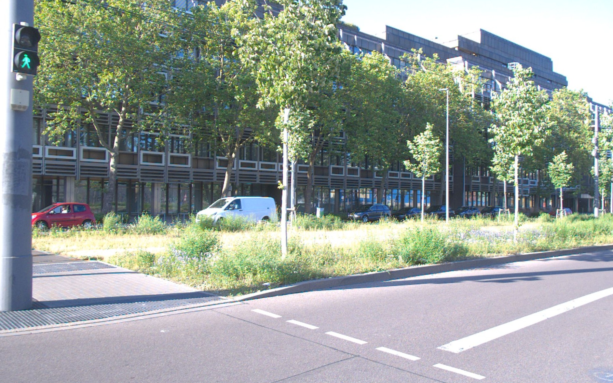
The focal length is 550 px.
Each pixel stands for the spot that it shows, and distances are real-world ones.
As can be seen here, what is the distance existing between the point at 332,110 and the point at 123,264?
3485cm

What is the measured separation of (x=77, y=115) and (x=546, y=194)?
211ft

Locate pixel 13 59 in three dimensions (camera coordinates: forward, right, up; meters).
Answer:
(6.46, -3.43, 1.47)

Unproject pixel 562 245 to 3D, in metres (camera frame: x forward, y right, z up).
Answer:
(17.21, 7.99, -1.60)

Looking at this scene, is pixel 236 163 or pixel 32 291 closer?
pixel 32 291

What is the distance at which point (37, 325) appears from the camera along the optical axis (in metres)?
5.98

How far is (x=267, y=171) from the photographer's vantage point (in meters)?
56.5

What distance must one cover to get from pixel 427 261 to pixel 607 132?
17.6 meters

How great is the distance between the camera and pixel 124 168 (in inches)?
1781

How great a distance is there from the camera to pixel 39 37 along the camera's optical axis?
20.8 feet

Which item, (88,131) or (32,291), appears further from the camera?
(88,131)

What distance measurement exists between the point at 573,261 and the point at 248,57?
1001cm

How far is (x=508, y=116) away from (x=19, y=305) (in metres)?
15.3

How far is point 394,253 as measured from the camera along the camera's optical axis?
1233 centimetres

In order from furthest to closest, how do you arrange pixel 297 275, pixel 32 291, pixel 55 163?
pixel 55 163
pixel 297 275
pixel 32 291

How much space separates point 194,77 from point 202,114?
8.63 meters

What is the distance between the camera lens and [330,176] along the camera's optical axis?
61253 millimetres

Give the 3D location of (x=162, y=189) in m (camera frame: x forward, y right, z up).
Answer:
(49.04, -12.83, 0.13)

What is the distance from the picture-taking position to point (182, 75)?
143 feet

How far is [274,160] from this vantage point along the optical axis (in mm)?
60359

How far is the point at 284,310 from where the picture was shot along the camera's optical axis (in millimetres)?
7325

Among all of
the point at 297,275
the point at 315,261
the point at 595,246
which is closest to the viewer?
the point at 297,275

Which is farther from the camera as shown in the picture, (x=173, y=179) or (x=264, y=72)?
(x=173, y=179)
